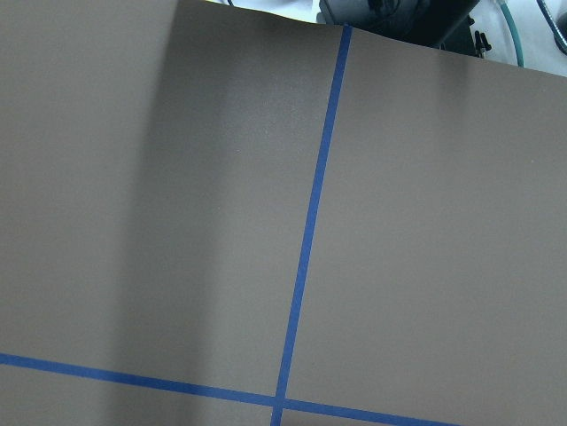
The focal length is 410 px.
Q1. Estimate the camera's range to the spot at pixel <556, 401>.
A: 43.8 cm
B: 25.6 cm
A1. A

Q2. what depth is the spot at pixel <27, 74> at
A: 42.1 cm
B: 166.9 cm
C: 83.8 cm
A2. A

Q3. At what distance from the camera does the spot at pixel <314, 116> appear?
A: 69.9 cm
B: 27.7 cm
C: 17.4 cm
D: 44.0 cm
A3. D

